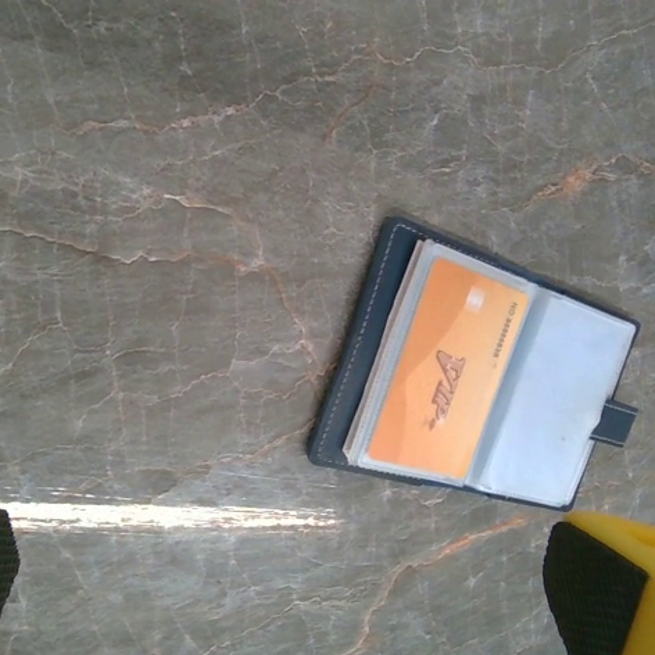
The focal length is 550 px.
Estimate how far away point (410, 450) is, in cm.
22.8
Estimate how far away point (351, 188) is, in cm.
20.8
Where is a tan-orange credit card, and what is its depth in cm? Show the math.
Position in the image: (469, 315)
Endpoints: (413, 467), (483, 275)
Size in the image = √((483 − 413)² + (467 − 275)²) = 204 px
Real size ≈ 8.5 cm
Distance from the camera = focal length × real size / size in the image = 550 × 8.5 / 204 = 22.9 cm
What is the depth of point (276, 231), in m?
0.201
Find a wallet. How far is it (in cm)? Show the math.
Position in the image: (553, 408)
Endpoints: (452, 485), (525, 270)
Size in the image = √((525 − 452)² + (485 − 270)²) = 227 px
Real size ≈ 10.1 cm
Distance from the camera = focal length × real size / size in the image = 550 × 10.1 / 227 = 24.5 cm
